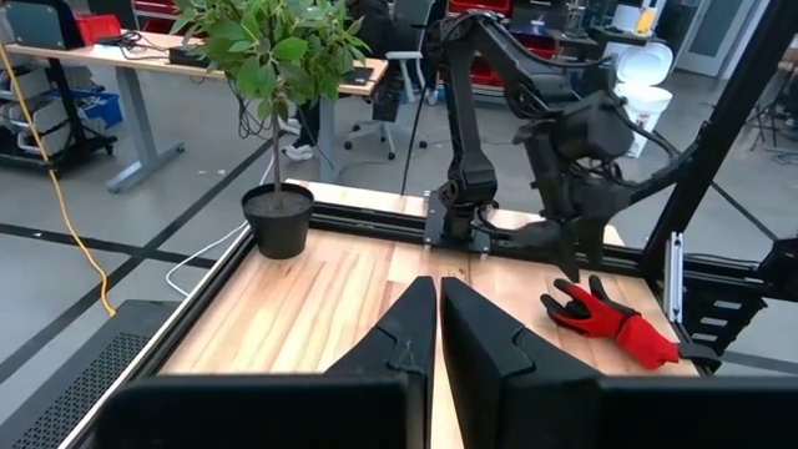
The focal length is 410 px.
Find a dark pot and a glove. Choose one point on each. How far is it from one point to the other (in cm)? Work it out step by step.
Dark pot: pixel (278, 223), depth: about 65.5 cm
Glove: pixel (591, 316), depth: about 60.0 cm
Gap across the image: about 50.3 cm
Depth gap = 65.5 - 60.0 = 5.5 cm
Distance = sqrt(gap across the image^2 + depth gap^2) = sqrt(50.3^2 + 5.5^2) = 50.6 cm
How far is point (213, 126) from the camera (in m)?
3.345
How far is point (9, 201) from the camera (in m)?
2.189
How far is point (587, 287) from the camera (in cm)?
71.6
